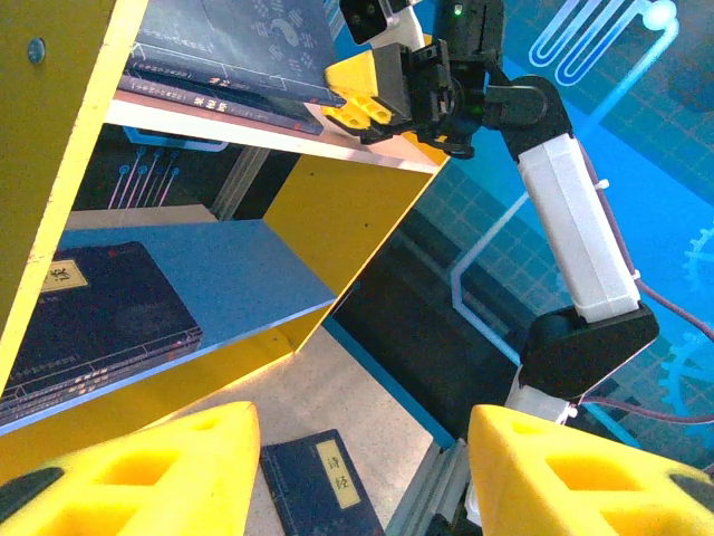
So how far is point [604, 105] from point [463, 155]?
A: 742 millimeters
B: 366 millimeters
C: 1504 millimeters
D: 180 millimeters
B: 366 millimeters
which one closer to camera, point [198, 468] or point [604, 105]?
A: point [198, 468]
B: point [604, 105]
A: point [198, 468]
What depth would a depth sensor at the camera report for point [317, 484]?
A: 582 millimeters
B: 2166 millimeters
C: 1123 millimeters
A: 582 millimeters
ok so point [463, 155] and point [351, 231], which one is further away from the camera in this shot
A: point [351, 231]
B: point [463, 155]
A: point [351, 231]
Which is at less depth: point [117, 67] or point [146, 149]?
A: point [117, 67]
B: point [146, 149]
A: point [117, 67]
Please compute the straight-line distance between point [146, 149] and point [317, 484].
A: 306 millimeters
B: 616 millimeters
B: 616 millimeters
